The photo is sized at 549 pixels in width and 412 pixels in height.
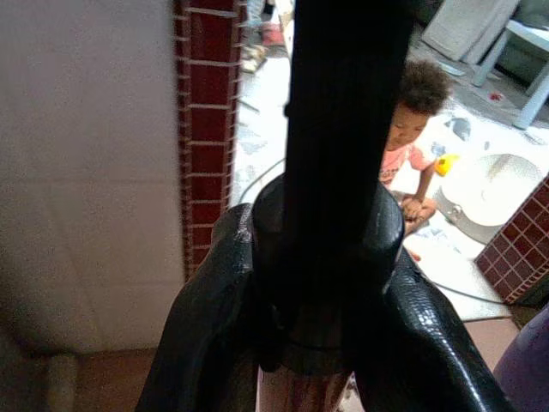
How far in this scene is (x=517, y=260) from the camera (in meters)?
1.001

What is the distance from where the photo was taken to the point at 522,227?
0.988 meters

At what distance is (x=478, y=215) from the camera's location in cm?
121.4

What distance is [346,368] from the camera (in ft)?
0.239

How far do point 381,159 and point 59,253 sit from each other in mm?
610

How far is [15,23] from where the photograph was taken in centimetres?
32.9

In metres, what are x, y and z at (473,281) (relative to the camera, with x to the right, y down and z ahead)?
(0.604, 0.236, 1.081)

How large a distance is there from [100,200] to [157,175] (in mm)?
92

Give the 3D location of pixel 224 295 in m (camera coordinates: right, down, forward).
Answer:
(-0.009, 0.016, 0.061)

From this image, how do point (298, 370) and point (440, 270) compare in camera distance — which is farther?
point (440, 270)

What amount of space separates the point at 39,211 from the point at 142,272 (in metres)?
0.189

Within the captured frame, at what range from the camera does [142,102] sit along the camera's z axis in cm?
39.7

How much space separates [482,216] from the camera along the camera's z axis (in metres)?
1.210

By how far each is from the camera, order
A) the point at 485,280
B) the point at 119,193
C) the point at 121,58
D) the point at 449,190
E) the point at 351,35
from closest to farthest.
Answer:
1. the point at 351,35
2. the point at 121,58
3. the point at 119,193
4. the point at 485,280
5. the point at 449,190

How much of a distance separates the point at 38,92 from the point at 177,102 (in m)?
0.144

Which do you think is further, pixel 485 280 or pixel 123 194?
pixel 485 280

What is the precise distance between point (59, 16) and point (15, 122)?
0.454 feet

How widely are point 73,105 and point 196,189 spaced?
0.569 ft

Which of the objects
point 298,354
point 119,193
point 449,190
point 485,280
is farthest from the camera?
point 449,190

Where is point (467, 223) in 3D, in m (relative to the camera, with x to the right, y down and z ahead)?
(0.660, 0.066, 1.215)

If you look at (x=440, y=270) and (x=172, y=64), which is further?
(x=440, y=270)

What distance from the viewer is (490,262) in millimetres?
1085

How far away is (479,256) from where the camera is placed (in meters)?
1.120
